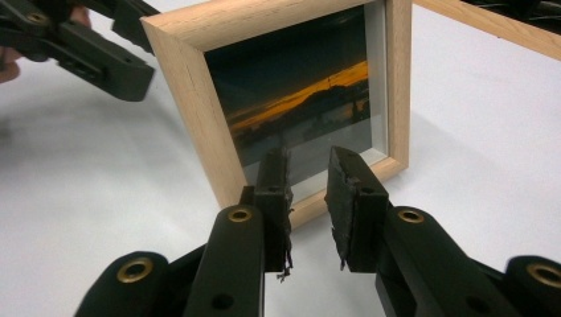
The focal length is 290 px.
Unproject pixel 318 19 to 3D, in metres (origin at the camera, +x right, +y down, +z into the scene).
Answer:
(0.017, -0.061, 0.126)

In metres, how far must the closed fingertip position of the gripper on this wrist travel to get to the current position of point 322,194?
0.051

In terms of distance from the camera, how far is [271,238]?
3.02 inches

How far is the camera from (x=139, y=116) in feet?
0.779

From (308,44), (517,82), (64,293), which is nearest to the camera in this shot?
(308,44)

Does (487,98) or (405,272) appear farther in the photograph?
(487,98)

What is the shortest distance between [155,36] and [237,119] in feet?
0.154

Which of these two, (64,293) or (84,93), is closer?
(64,293)

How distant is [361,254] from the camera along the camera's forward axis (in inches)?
3.11

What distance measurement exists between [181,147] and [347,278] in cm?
14.5

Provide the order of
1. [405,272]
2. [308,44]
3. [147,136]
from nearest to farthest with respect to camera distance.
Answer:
[405,272] → [308,44] → [147,136]

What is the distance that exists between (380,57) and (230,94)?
0.081m

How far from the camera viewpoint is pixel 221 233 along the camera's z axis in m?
0.065

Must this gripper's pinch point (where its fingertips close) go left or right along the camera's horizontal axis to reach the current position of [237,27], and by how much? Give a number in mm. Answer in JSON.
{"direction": "left", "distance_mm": 25}

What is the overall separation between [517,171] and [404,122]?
0.326 ft

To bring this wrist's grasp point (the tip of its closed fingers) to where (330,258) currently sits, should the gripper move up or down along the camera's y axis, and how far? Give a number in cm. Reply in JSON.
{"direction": "down", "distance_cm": 5.0}

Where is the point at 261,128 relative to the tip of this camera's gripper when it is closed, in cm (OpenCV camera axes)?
(-1.8, -2.1, 2.5)

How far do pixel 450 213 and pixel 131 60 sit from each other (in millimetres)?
197

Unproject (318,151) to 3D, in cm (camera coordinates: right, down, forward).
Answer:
(2.1, -0.4, 15.7)

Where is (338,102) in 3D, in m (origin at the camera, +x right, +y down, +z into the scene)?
(0.030, -0.029, 0.151)

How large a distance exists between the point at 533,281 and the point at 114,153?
236 mm

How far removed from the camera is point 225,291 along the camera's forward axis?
49mm

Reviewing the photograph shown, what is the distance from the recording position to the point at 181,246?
0.169m

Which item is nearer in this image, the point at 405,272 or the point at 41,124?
the point at 405,272

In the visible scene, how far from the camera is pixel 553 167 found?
19.5 centimetres

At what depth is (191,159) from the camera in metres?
0.209

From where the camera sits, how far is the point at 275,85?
0.131 m
